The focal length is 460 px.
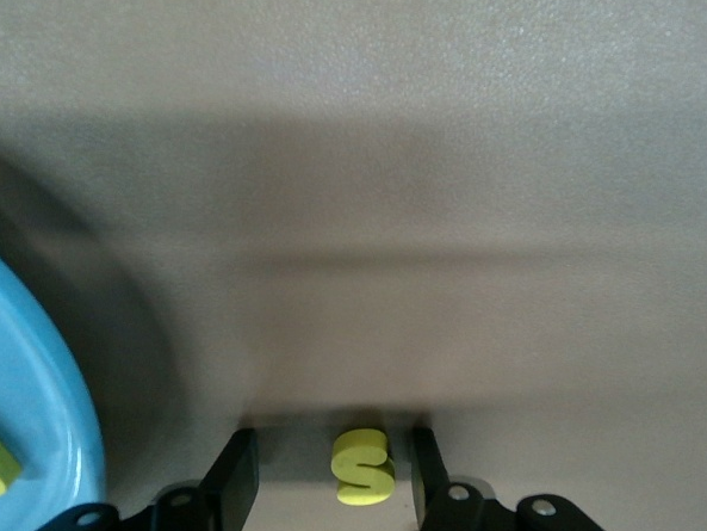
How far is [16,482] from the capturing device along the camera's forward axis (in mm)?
149

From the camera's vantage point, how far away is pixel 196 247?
0.130 m

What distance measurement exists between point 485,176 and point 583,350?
63mm

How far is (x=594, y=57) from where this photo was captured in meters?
0.113

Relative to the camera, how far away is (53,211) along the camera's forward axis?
0.127 meters

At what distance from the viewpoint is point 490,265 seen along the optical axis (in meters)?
0.131

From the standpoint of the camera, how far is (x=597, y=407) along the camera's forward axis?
14.5 centimetres

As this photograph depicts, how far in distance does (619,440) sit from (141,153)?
171 millimetres

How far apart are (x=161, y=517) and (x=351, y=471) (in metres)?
0.060

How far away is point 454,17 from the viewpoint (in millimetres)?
111

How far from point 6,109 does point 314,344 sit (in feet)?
0.331

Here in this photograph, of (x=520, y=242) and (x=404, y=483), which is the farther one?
(x=404, y=483)

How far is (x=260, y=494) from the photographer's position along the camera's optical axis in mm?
158

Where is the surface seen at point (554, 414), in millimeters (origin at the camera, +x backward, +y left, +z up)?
(-146, -65, -48)

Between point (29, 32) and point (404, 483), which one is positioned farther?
point (404, 483)

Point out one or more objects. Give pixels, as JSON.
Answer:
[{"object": "blue plate", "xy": [50, 390]}]

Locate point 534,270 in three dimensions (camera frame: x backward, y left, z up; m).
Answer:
(-0.131, -0.052, -0.001)
